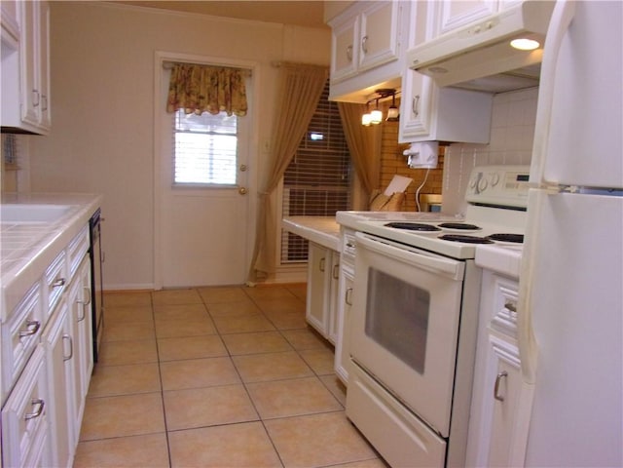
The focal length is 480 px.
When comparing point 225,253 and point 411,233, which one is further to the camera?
point 225,253

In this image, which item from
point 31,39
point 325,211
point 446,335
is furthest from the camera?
point 325,211

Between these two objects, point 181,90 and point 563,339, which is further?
point 181,90

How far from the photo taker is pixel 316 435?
2.07 metres

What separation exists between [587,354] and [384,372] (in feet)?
3.61

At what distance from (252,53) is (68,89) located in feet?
5.21

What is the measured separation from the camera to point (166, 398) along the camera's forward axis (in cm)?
234

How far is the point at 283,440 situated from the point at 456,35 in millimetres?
1723

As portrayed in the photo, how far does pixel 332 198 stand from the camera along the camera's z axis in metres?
4.83

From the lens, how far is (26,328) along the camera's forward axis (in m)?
1.05

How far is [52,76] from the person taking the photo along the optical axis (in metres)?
3.88

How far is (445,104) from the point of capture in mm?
2201

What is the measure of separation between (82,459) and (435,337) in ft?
4.61

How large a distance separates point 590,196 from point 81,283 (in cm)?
194

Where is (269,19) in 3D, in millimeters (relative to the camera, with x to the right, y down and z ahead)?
(-379, -1912, 4285)

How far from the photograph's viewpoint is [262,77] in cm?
442

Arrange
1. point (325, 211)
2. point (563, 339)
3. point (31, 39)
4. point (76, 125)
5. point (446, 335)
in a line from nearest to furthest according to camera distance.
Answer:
point (563, 339) → point (446, 335) → point (31, 39) → point (76, 125) → point (325, 211)

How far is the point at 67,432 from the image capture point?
1547 mm

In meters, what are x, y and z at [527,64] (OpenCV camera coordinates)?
(0.75, -0.59, 1.66)

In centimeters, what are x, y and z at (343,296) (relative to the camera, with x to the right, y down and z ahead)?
(16, 31, 239)

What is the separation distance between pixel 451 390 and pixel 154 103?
11.8 ft

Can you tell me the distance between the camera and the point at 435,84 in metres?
2.17
